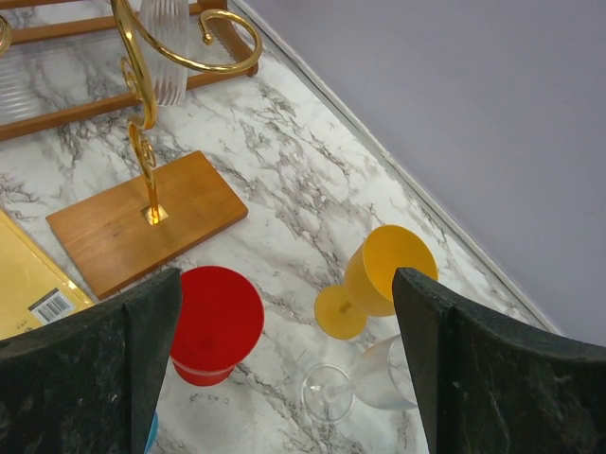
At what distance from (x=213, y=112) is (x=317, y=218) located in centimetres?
24.7

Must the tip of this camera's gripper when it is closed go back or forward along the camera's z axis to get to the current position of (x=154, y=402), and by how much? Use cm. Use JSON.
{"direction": "back", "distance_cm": 2.9}

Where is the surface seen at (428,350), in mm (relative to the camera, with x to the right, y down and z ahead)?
(37, 36, 110)

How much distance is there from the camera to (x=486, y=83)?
506 mm

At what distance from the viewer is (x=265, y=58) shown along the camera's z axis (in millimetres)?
707

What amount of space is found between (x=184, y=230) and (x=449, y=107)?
1.393ft

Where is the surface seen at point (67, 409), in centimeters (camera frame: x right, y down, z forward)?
(-4.8, 3.7, 7.5)

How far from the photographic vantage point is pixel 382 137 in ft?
2.240

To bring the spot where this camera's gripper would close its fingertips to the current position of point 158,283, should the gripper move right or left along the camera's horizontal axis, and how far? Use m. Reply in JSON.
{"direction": "left", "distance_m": 0.042}

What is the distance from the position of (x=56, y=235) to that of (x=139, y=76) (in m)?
0.274

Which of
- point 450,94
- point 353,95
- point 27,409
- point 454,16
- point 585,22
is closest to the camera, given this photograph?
point 27,409

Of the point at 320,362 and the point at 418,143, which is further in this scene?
the point at 418,143

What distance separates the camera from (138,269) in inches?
17.13

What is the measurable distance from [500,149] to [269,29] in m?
0.506

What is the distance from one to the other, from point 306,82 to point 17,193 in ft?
1.630

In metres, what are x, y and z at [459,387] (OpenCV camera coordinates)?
(0.038, 0.039, 0.090)

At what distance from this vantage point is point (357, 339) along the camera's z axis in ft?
1.610

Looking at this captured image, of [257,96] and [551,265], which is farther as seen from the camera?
[257,96]

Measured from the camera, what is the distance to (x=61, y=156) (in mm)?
496

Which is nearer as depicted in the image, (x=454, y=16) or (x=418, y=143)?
(x=454, y=16)

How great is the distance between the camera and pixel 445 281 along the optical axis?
57.9 centimetres

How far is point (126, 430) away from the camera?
0.328 feet

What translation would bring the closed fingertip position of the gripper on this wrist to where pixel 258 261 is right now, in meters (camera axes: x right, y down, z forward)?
(-0.056, 0.026, 0.355)

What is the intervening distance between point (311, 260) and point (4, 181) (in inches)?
15.91

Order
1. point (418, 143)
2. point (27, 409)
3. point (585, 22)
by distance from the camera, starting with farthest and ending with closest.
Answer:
point (418, 143) > point (585, 22) > point (27, 409)

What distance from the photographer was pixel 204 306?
0.301 meters

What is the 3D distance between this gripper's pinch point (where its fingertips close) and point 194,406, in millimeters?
328
